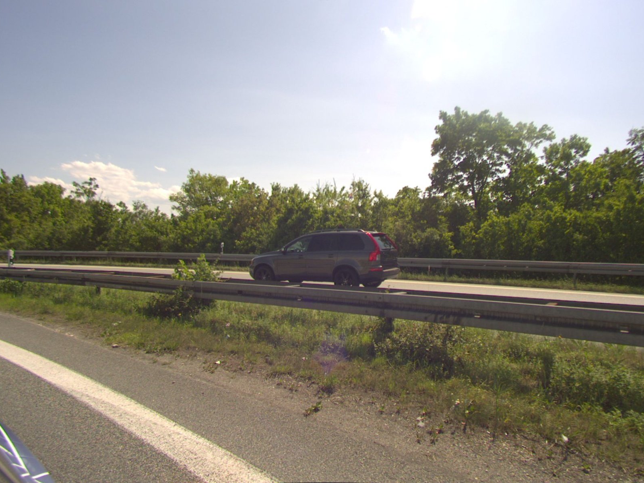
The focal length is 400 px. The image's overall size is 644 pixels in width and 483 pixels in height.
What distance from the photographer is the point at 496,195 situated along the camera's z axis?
1031 inches

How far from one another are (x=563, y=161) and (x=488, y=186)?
6972 millimetres

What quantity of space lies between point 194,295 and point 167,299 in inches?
25.3

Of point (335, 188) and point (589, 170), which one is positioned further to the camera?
point (335, 188)

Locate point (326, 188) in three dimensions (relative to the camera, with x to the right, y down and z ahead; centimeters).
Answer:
(29, -329, 2595)

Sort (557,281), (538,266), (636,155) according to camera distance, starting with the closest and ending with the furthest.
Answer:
(538,266), (557,281), (636,155)

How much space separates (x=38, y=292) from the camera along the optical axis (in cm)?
1069

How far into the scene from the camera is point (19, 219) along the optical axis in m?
33.3

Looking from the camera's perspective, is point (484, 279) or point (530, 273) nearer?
point (484, 279)

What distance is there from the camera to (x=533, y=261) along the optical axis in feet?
51.2

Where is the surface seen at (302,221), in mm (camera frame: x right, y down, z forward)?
(-1016, -1016, 20621)

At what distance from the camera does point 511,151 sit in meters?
24.0

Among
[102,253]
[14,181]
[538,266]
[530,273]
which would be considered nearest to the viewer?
[538,266]

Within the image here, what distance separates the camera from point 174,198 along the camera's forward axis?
32306mm

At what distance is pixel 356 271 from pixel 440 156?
53.4ft

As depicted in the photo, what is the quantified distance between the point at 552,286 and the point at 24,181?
1748 inches

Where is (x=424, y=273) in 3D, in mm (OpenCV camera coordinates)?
(2606, 796, 10142)

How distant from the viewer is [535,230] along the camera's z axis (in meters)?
15.1

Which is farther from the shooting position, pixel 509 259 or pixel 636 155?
pixel 636 155

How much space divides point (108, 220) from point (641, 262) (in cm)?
2954

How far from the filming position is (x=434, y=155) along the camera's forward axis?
23827 mm

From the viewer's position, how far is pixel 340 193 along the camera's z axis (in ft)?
83.0

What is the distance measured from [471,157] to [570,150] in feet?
15.5
